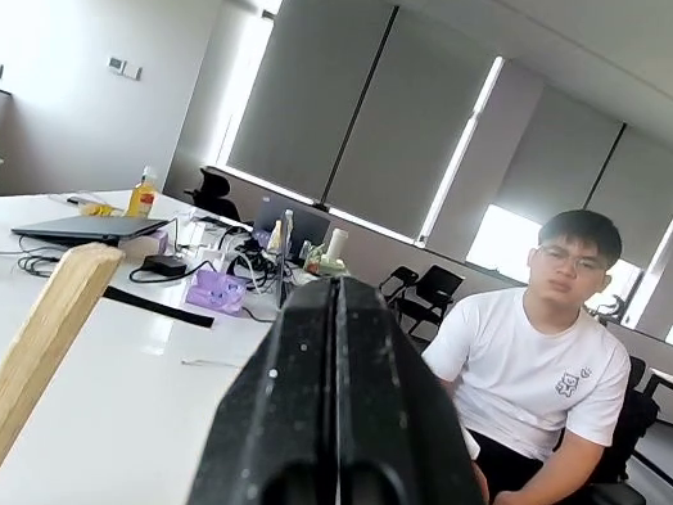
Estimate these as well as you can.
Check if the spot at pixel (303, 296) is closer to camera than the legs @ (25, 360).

yes

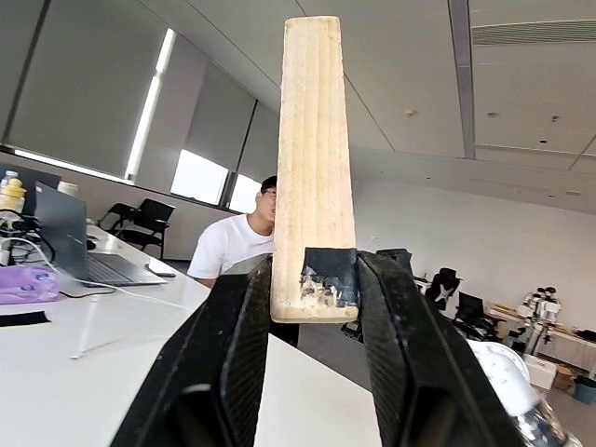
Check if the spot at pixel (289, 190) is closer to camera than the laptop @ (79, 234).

yes

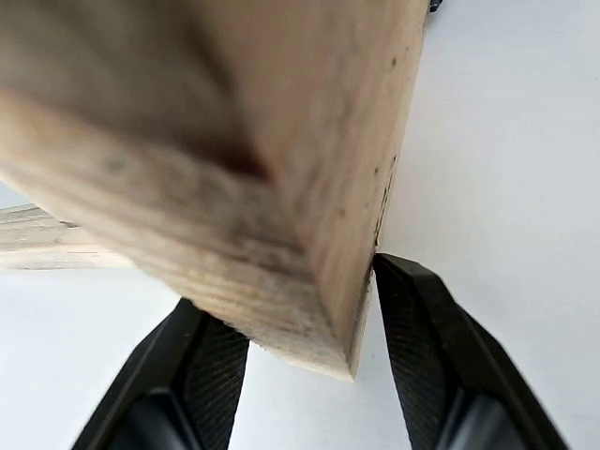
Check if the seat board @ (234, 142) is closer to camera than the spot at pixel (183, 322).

yes

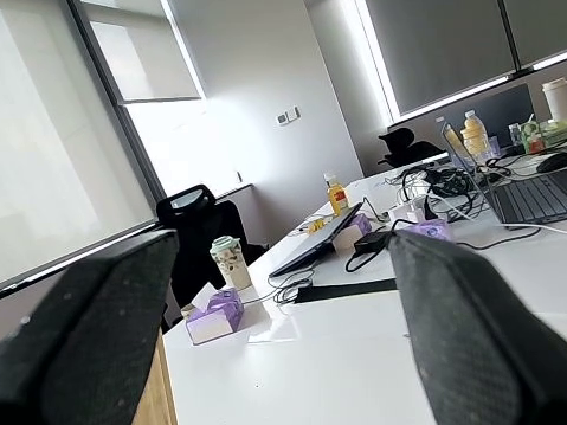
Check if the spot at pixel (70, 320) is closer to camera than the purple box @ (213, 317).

yes

